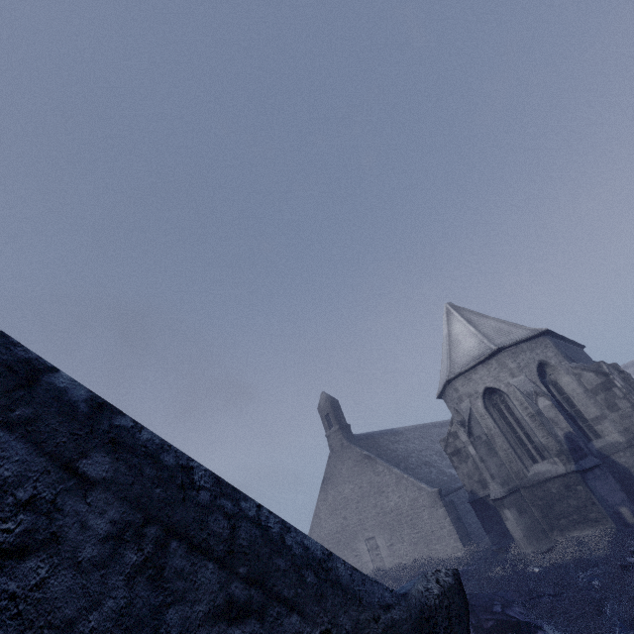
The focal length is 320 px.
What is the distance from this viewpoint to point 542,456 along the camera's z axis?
13539 millimetres

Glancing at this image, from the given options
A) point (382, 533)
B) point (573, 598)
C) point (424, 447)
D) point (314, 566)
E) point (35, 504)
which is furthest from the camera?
point (424, 447)

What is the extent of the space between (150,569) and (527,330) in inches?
727

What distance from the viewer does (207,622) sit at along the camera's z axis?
1081 millimetres

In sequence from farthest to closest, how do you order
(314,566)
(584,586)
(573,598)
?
(584,586), (573,598), (314,566)

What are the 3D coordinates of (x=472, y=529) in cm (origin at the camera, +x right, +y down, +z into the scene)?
(947, 1298, 1936)

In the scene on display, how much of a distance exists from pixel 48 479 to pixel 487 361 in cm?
1691

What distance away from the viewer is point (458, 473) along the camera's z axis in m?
16.7

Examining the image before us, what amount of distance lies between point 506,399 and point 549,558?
231 inches

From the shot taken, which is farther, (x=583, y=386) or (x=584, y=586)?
(x=583, y=386)

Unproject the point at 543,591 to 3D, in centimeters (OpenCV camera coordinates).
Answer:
(637, 773, 891)

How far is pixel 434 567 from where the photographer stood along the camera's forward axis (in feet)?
53.0

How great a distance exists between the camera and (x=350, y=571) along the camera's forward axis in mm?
1541

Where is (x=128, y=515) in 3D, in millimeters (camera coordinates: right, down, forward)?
(-678, 714, 1140)

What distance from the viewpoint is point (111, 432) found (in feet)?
4.31

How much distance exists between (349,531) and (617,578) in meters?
19.0

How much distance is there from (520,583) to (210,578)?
12.5 m

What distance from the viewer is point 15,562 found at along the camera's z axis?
0.93 m

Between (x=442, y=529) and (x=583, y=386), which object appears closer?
(x=583, y=386)

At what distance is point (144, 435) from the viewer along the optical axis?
1408 millimetres

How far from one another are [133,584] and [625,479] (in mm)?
17073

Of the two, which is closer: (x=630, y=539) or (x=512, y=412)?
(x=630, y=539)

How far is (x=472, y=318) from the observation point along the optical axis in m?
17.9
